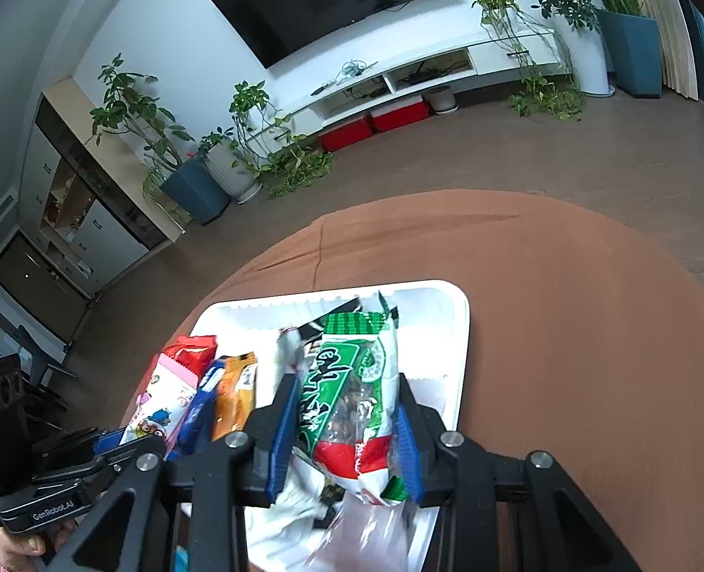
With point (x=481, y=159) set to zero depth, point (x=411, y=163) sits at 0.22 m.
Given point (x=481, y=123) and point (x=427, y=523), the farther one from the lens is point (x=481, y=123).
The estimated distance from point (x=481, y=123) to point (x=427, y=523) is 1.54 m.
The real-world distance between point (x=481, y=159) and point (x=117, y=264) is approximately 3.64 m.
